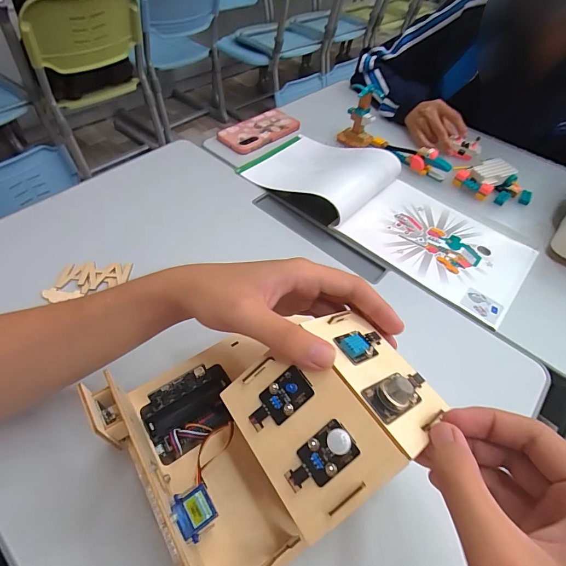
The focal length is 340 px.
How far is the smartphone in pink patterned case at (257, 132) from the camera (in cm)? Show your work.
Opposite edges: (225, 145), (293, 118)
True size ≈ 14.7 cm
Apparent size = √((293 - 225)² + (145 - 118)²) = 73 px
Distance = focal length × true size / apparent size = 340 × 14.7 / 73 = 68.5 cm
